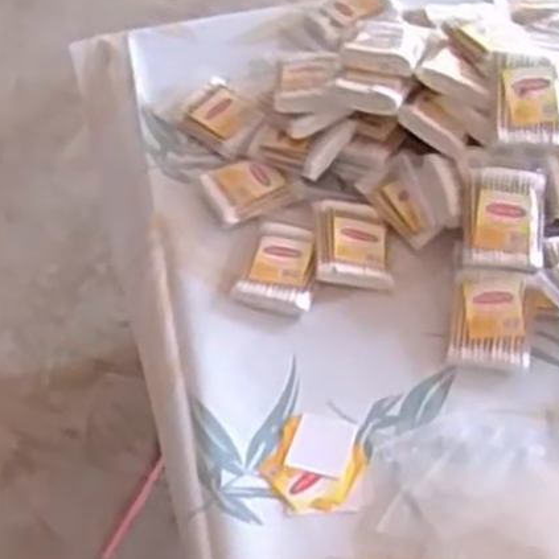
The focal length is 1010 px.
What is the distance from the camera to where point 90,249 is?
145.7 cm

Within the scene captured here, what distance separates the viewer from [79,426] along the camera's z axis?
4.118 ft

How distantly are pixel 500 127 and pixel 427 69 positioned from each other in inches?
2.84

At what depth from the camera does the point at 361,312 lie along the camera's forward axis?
2.431ft

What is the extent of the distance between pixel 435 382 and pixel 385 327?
6.0 cm

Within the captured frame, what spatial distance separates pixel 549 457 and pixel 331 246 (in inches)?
8.89

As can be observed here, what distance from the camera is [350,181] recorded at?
78.8 centimetres

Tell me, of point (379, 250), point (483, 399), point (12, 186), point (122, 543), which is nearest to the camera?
point (483, 399)

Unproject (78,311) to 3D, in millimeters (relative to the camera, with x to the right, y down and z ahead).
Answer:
(-264, 44, 1389)

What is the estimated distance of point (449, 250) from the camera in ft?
2.449

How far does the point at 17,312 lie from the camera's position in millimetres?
1367

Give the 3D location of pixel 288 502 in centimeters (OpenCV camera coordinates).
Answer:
(0.6, 14.3, 64.4)

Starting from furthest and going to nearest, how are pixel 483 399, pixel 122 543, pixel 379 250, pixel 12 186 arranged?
pixel 12 186 > pixel 122 543 > pixel 379 250 > pixel 483 399

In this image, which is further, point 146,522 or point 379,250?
point 146,522

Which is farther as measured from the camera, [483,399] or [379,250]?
[379,250]

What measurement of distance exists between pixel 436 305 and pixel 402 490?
0.158 meters

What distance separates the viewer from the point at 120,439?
49.22 inches

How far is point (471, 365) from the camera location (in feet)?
2.285

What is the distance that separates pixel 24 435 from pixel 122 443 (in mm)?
115

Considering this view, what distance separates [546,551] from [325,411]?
0.589 ft

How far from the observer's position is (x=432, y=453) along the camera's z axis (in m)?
0.658

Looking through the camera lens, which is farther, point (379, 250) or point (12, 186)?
point (12, 186)

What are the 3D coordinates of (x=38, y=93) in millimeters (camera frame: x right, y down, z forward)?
(-371, -289, 1657)
